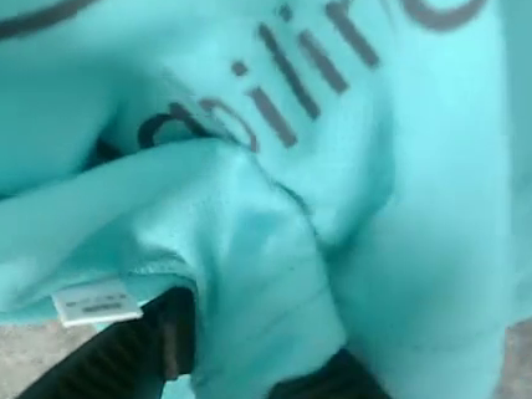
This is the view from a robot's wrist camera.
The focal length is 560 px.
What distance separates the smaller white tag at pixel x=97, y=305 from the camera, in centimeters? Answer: It's 11 centimeters away.
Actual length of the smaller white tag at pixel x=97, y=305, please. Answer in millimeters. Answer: Around 15 millimeters, longest side.
